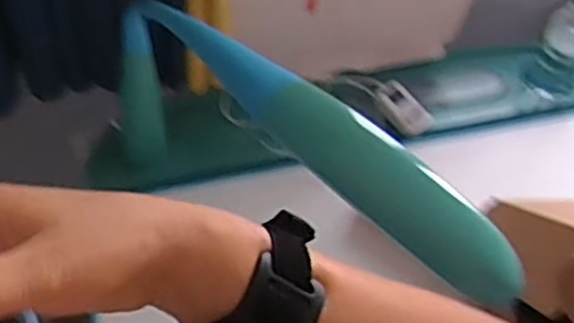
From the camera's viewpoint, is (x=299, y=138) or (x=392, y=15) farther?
(x=392, y=15)

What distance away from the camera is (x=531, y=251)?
0.696 metres

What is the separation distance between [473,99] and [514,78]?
0.219 feet

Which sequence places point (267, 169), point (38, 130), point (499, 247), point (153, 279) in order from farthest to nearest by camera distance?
point (38, 130)
point (267, 169)
point (499, 247)
point (153, 279)

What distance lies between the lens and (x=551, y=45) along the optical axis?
1099 millimetres

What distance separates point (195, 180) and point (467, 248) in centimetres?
47.7

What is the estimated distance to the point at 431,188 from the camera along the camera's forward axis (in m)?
0.585

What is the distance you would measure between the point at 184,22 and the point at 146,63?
0.157 m

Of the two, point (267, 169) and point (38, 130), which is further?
point (38, 130)

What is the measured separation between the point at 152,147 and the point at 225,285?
61.3 cm

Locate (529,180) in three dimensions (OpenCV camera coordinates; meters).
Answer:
(0.374, 0.027, 1.145)

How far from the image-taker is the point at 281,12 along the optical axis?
91.7 centimetres

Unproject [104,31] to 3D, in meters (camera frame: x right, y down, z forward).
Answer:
(-0.228, -0.162, 0.848)

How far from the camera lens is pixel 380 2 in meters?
0.937

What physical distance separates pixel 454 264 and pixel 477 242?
25 mm

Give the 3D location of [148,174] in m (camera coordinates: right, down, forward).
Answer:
(-0.195, 0.018, 0.977)

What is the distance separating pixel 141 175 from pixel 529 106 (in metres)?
0.587

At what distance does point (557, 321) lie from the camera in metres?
0.620

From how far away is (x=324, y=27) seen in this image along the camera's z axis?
95.4 centimetres

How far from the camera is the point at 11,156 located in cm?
118.4

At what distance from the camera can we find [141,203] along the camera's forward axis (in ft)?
0.989

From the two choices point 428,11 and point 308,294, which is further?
point 428,11

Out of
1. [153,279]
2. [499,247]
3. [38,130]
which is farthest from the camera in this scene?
[38,130]
